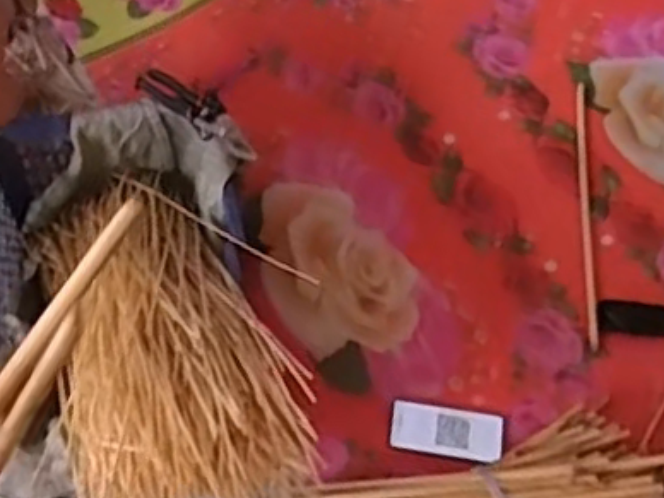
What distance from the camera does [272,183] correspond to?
5.085 feet

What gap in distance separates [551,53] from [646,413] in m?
0.684

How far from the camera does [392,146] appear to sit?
1637 millimetres

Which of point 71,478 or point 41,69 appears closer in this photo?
point 71,478

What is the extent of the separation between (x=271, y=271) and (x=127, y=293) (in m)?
0.344

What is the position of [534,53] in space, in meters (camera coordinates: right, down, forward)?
(0.366, -0.354, 1.766)

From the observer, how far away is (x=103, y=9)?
1826 mm

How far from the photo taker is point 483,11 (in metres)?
1.826

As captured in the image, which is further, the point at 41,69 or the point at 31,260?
the point at 41,69

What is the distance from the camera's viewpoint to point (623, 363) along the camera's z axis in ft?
4.764

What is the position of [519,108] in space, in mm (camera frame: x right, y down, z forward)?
(326, -245, 1702)

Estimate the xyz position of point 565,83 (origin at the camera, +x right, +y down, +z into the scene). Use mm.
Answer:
(411, -293, 1726)

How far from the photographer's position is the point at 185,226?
4.369 feet

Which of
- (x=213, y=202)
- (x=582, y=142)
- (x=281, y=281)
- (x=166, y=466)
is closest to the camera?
(x=166, y=466)

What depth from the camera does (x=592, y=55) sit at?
177.5 centimetres

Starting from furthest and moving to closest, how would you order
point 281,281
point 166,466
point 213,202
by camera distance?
1. point 281,281
2. point 213,202
3. point 166,466

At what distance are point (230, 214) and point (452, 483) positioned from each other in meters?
0.450

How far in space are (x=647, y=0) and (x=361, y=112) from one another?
0.608 metres

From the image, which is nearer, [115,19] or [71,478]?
[71,478]

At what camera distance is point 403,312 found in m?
1.485

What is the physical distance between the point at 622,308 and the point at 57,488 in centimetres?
86.4

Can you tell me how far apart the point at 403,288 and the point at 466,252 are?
0.431ft

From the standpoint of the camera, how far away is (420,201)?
1.598m
